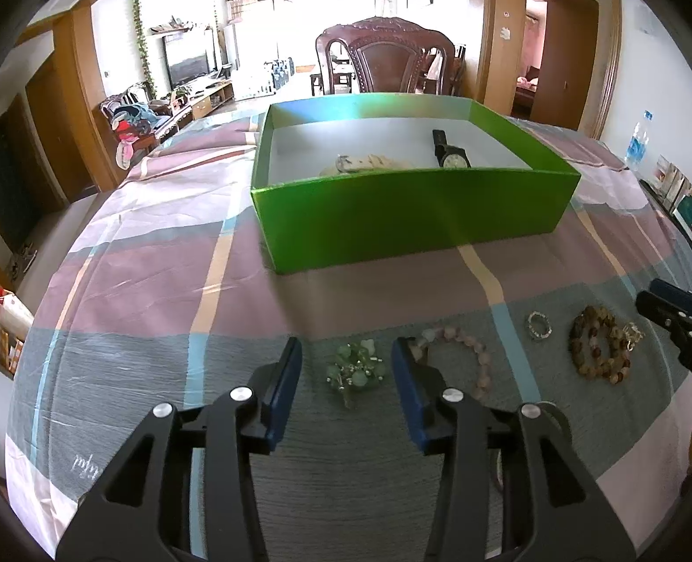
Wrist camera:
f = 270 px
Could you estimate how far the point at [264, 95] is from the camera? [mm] approximately 3578 millimetres
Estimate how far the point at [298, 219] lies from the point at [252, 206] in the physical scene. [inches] approximately 5 inches
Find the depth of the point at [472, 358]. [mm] approximately 149 millimetres
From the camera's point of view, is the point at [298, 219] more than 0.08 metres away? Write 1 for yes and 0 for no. 1
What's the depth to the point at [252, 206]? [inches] approximately 10 inches
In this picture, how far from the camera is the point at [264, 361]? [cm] approximately 15 centimetres
